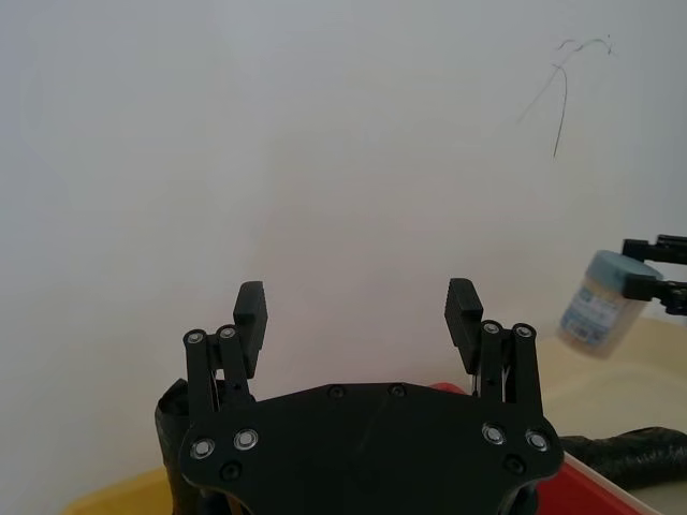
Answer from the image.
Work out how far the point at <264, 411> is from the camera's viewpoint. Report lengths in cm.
10.8 cm
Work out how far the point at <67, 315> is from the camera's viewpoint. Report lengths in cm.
31.5 cm
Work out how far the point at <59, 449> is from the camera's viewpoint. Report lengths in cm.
32.9 cm
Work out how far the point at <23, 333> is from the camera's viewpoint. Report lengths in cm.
30.3 cm
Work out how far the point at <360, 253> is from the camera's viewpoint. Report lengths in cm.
43.8 cm
